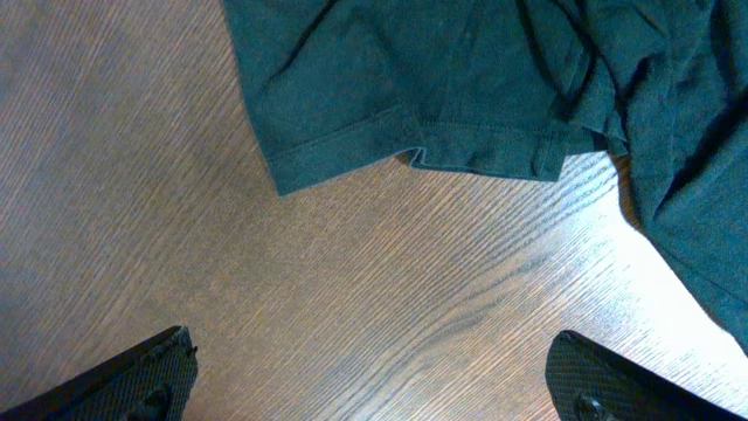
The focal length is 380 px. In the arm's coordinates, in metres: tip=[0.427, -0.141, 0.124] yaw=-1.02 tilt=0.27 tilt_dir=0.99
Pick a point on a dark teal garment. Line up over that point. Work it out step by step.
Dark teal garment: pixel (492, 87)
Where the gripper would land: (397, 227)
Offset right in the picture: about 0.049 m
Offset up in the picture: about 0.078 m
Picture right, in the arm's axes = (cos(yaw), sin(yaw)) = (cos(-1.02), sin(-1.02)) = (0.523, -0.852)
Picture up, in the arm's axes = (-sin(yaw), cos(yaw)) = (0.852, 0.523)
Move = offset right * picture right + offset up * picture up = 0.049 * (0.523, -0.852) + 0.078 * (0.852, 0.523) = (0.092, -0.001) m
Target = tip + move = (0.427, -0.141) + (0.092, -0.001) = (0.519, -0.142) m
Length of the move = sqrt(0.092^2 + (-0.001)^2) = 0.092 m
Lined up before moving (within 0.02 m)? 0.092 >= 0.02, so no
